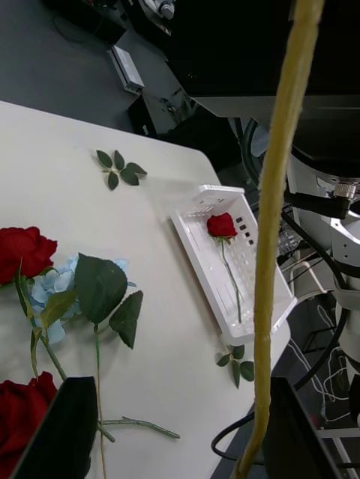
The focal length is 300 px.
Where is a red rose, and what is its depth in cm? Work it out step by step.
Location: (35, 253)
Opposite edges: (28, 227), (28, 277)
Size in the image = 277 − 227 = 50 px
Real size ≈ 6.1 cm
Distance = focal length × real size ÷ size in the image = 300 × 6.1 ÷ 50 = 36.6 cm
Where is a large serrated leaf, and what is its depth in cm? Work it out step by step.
Location: (125, 319)
Opposite edges: (112, 315), (136, 320)
Size in the image = √((136 − 112)² + (320 − 315)²) = 25 px
Real size ≈ 3.7 cm
Distance = focal length × real size ÷ size in the image = 300 × 3.7 ÷ 25 = 44.4 cm
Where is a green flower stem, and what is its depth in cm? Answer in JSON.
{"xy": [125, 421], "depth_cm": 41.7}
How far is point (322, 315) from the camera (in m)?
3.64
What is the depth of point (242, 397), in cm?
64.5
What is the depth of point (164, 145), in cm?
87.9
